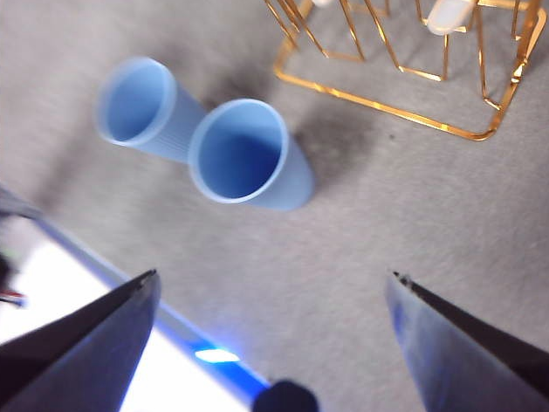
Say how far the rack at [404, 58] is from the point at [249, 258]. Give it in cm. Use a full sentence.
As the crow flies, the rack at [404, 58] to the point at [249, 258] is 24.5 cm.

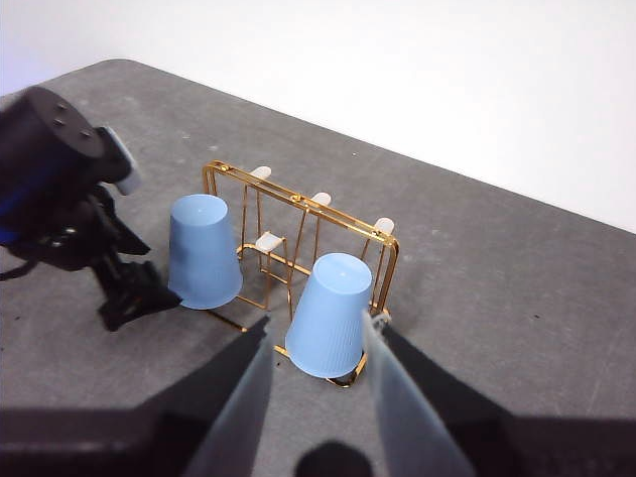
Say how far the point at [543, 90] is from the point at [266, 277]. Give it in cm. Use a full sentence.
As the crow flies, the point at [543, 90] to the point at [266, 277] is 50.2 cm.

